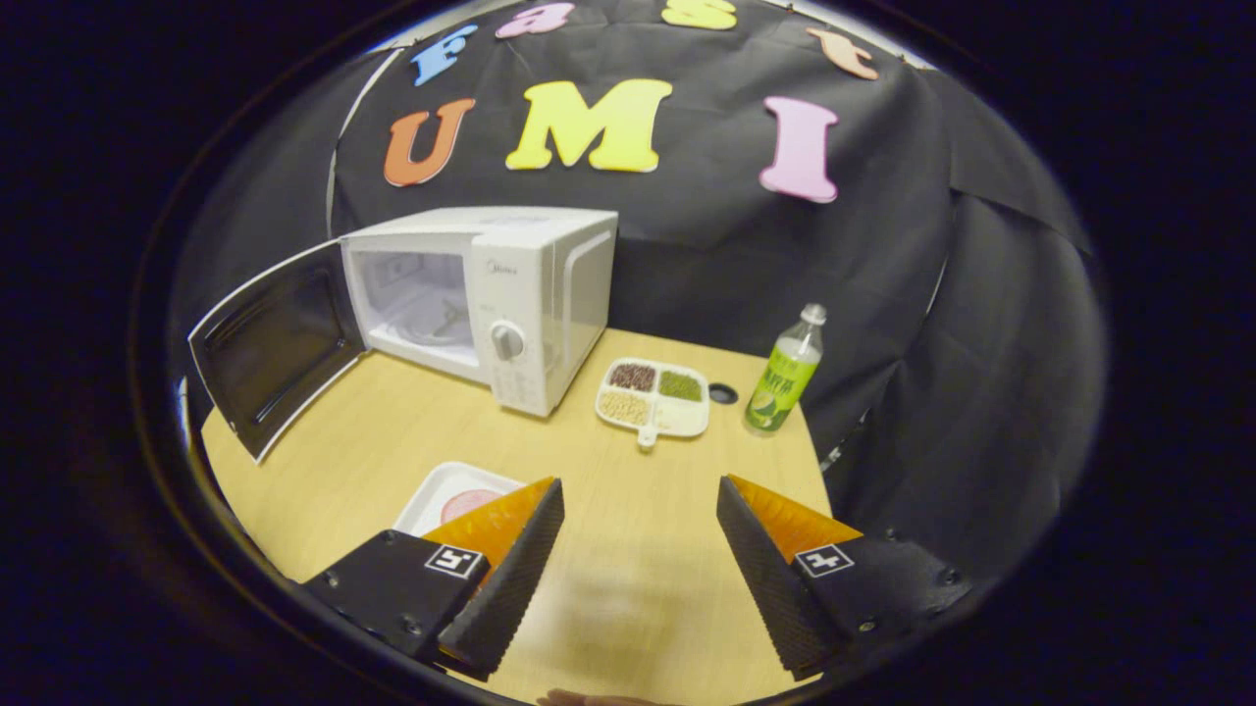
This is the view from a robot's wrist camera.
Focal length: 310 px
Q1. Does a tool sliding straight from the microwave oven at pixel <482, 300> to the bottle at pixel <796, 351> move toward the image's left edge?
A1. no

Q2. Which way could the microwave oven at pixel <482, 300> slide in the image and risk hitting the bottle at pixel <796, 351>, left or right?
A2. right

